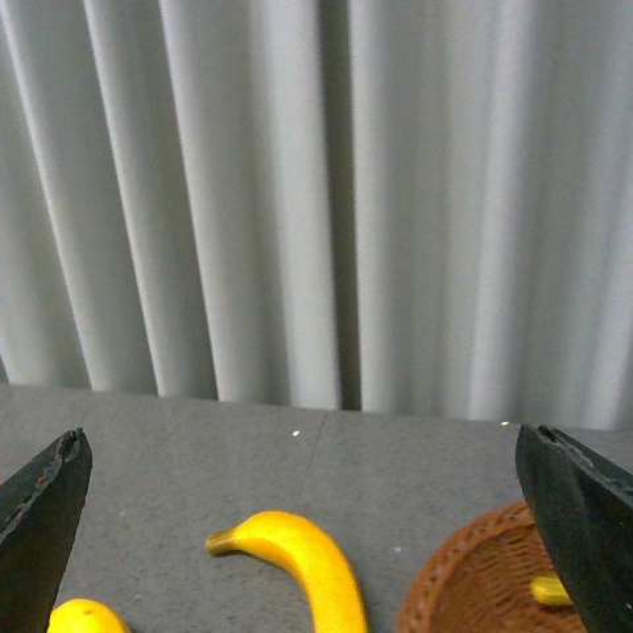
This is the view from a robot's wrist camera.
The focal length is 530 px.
Is the fingertip distance to the banana at pixel (309,559) shorter than 0.17 meters? Format: JSON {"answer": false}
